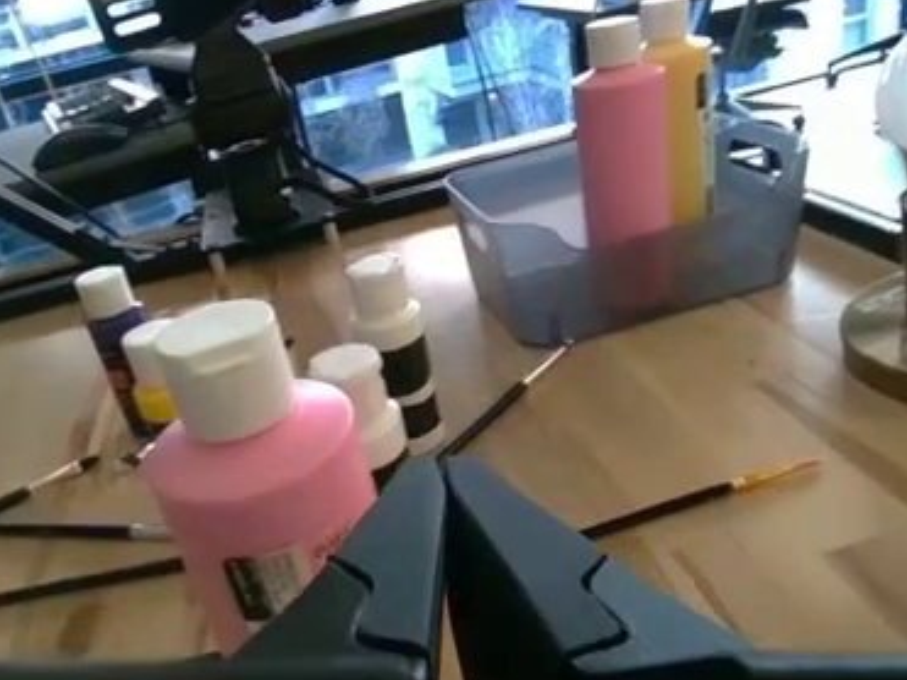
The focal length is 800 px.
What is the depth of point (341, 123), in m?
3.365
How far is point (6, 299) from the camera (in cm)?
72.5
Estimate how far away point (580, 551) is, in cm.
7.7
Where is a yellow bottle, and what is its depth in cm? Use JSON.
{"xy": [673, 47], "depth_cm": 45.0}
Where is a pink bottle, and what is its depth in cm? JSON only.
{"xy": [255, 473], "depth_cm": 16.8}
